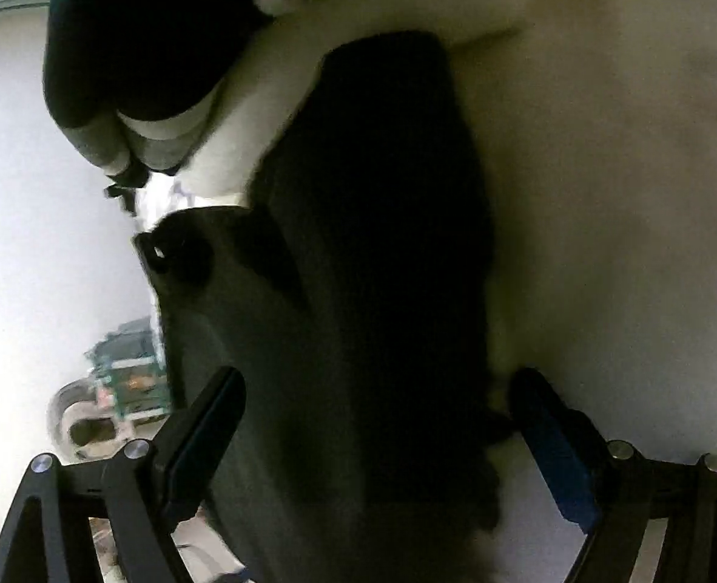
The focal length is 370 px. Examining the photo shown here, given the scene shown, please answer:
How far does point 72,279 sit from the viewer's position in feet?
4.309

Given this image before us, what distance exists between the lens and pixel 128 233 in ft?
4.686

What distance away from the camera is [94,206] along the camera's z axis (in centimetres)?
130.7

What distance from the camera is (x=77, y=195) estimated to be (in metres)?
1.250

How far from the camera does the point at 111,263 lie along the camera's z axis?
1410mm
